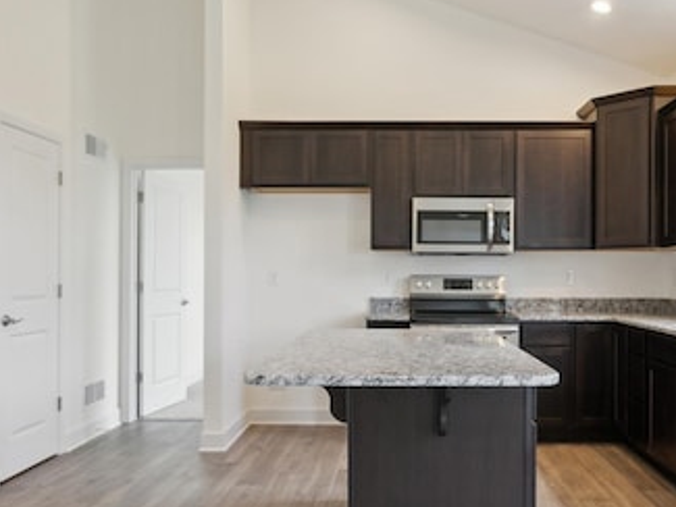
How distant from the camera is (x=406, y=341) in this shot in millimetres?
2587

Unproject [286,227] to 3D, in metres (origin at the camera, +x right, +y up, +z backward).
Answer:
(-0.41, 0.21, -5.11)

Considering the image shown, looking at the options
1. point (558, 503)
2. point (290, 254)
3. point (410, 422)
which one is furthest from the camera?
point (290, 254)

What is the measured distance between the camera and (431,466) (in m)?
2.03

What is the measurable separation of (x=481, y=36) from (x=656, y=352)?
9.65 feet

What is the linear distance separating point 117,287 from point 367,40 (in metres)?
2.94

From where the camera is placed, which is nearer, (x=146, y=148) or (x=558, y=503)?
(x=558, y=503)

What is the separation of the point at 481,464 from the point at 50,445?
10.8 feet

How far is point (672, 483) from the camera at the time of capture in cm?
338

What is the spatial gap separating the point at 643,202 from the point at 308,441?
302 cm

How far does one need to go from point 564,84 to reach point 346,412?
3931 millimetres

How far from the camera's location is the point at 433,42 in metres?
5.06

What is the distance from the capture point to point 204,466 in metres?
3.98

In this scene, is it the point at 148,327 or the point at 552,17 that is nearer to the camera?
the point at 552,17

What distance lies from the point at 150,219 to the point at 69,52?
1.47 meters

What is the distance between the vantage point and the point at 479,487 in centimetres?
202

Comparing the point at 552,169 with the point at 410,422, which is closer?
the point at 410,422

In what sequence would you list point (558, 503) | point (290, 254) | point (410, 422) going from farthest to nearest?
point (290, 254), point (558, 503), point (410, 422)

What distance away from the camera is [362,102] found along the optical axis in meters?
5.10

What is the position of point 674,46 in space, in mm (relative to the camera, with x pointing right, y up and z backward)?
(2538, 1555, -4326)

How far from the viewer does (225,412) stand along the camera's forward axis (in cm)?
442

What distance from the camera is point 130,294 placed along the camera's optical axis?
525 cm

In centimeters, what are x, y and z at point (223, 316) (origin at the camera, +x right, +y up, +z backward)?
(-80, -46, -440)
